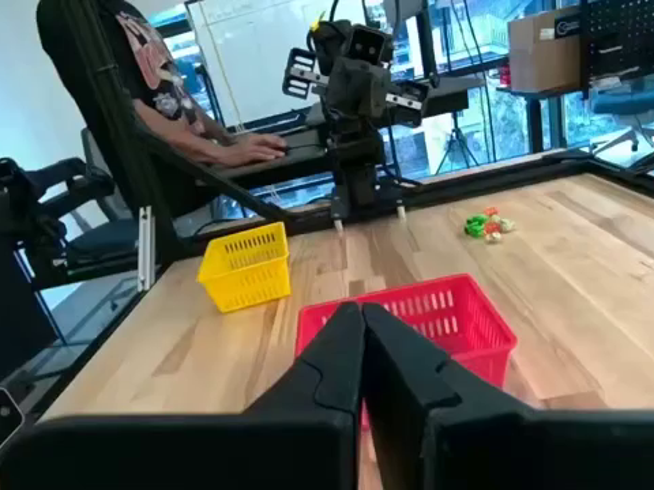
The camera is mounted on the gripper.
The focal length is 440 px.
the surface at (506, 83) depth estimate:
258.3 centimeters
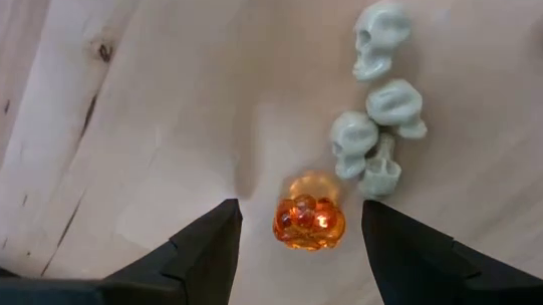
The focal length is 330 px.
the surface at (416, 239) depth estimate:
7.5 centimeters
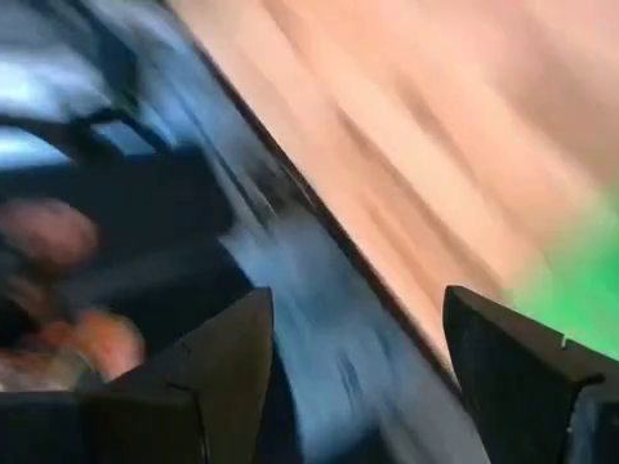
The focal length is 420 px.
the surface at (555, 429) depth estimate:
6.1 centimeters
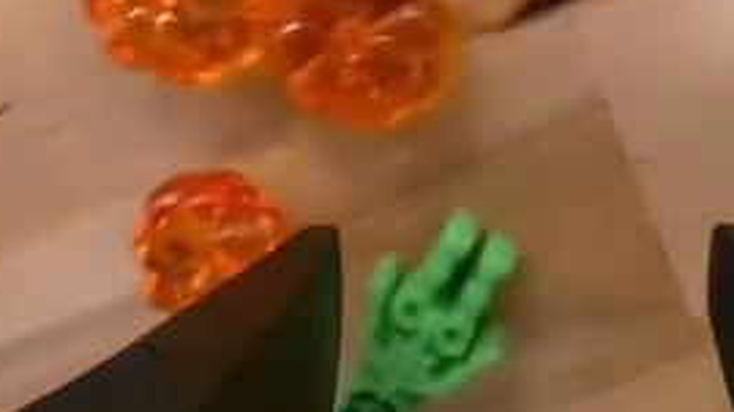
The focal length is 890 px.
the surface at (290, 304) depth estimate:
8.5 centimeters
